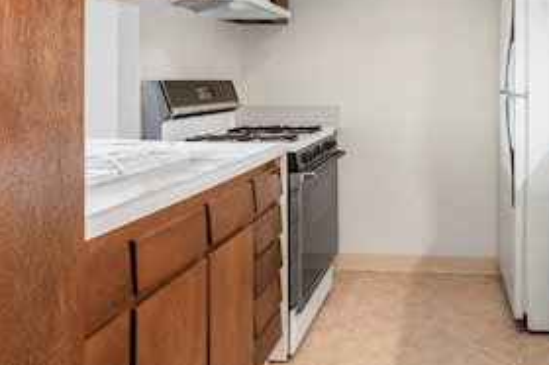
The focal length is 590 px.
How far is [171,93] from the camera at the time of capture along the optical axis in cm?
282

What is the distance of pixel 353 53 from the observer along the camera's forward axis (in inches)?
146

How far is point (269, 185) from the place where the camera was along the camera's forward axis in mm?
2402

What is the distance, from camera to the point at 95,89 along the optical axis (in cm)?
238

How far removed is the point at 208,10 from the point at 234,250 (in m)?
1.46

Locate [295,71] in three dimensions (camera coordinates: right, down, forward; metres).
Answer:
(0.15, -0.74, 3.82)

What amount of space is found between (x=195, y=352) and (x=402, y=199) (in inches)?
88.8

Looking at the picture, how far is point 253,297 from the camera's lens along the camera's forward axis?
226cm

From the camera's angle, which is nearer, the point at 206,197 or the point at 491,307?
the point at 206,197

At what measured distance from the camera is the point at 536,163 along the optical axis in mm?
2684

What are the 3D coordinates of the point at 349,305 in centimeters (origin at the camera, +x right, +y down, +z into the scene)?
(43, 67, 330)

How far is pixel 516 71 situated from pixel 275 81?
166 centimetres

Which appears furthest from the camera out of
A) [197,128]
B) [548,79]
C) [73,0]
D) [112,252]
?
[197,128]

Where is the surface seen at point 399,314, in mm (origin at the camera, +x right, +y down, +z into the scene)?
(669, 690, 3118)

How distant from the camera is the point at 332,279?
3.62 meters

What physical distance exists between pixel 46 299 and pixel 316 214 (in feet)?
7.41

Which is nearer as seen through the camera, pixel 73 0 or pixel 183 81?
pixel 73 0

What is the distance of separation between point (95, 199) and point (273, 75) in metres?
2.58

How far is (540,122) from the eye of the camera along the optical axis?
2.64 m

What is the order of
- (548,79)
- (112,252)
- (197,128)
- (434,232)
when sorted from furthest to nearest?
(434,232), (197,128), (548,79), (112,252)

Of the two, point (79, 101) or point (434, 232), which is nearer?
point (79, 101)

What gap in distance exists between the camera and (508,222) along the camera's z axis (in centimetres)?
301

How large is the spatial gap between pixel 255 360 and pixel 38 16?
5.81 ft
